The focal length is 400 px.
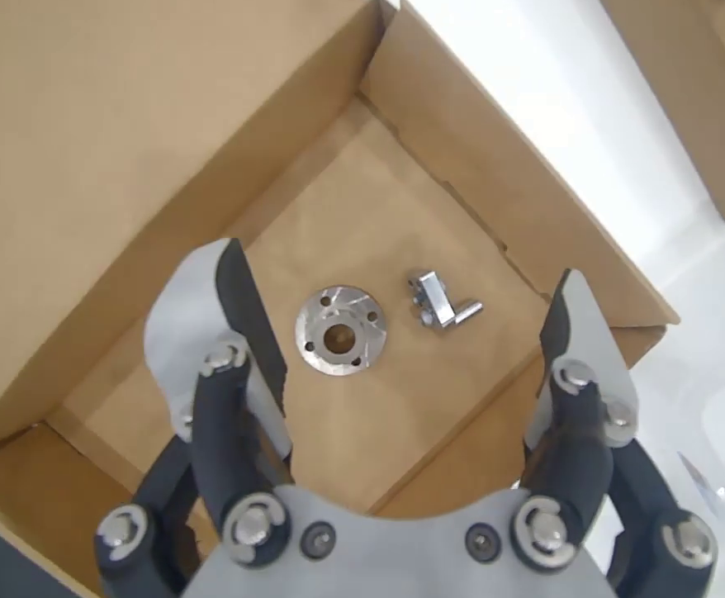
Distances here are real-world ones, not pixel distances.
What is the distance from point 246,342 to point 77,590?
203mm

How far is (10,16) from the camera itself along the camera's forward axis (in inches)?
6.90

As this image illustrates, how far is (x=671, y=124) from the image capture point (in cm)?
23.4

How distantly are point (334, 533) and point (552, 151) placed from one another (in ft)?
0.843

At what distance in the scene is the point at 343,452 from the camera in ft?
0.882

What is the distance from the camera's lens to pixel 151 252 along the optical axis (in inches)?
7.58

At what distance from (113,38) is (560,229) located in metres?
0.235

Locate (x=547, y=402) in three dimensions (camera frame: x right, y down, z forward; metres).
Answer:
(0.043, 0.024, 0.090)

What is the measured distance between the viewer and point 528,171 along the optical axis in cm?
18.3

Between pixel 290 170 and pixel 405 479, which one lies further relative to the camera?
pixel 405 479

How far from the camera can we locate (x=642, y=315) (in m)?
0.198

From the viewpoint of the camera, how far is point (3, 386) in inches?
7.27

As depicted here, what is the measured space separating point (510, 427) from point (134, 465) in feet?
0.778

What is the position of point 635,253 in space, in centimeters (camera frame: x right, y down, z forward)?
(18.5, -3.0, 25.3)

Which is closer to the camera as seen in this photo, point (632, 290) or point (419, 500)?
point (632, 290)

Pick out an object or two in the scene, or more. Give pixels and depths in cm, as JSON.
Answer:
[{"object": "round metal flange", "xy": [338, 337], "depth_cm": 25.5}, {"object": "small metal bracket", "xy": [443, 308], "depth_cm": 24.3}]

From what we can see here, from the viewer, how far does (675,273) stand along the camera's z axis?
25.6cm

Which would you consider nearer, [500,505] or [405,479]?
[500,505]
